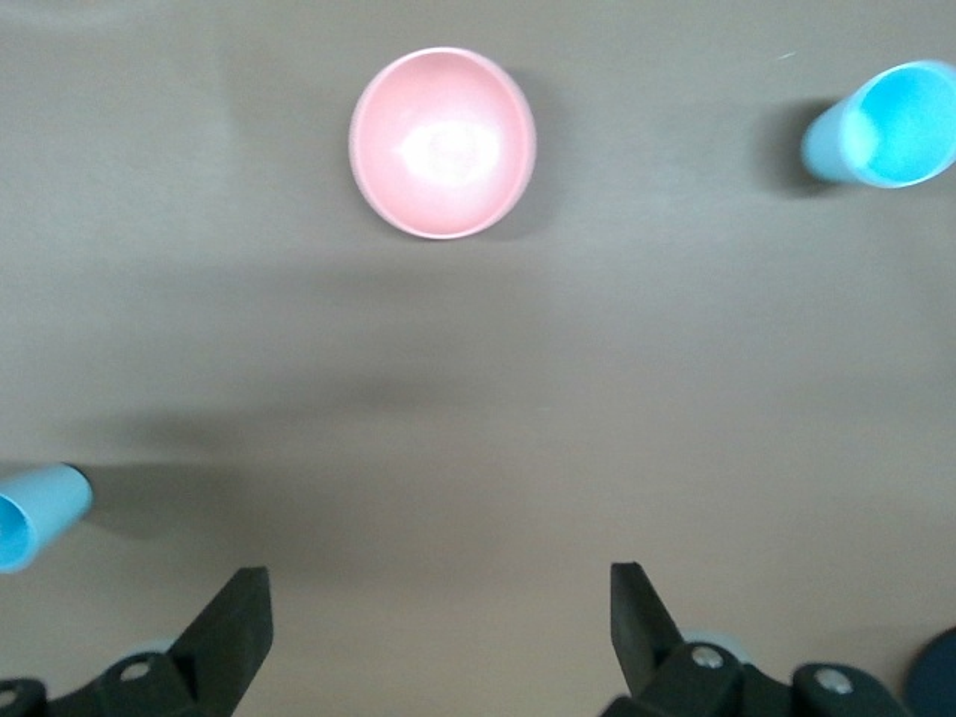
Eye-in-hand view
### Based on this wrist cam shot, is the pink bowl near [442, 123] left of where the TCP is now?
yes

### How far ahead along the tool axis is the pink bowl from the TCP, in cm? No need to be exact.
About 32cm.

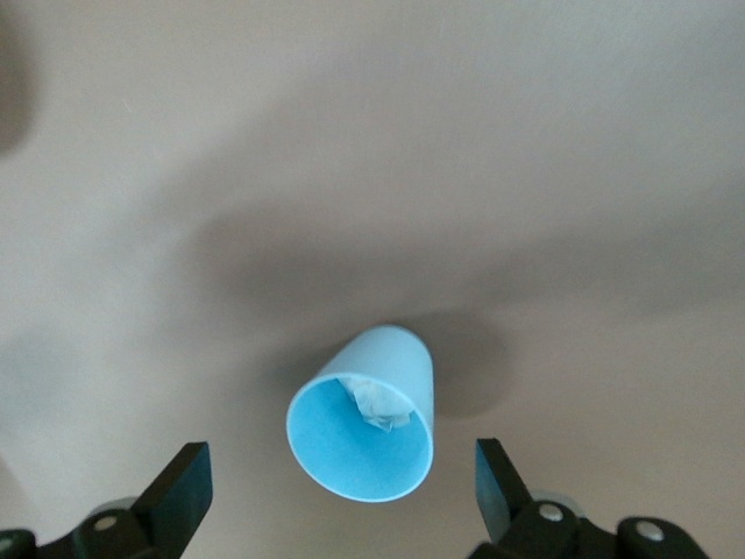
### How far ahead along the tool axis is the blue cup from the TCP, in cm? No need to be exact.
About 9cm.

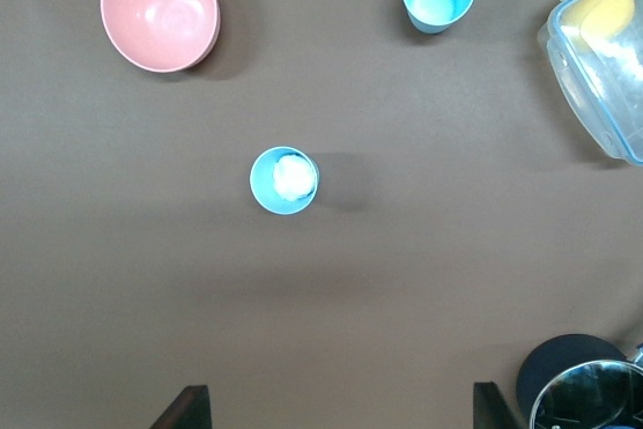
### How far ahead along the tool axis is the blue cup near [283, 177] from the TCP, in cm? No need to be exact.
About 43cm.

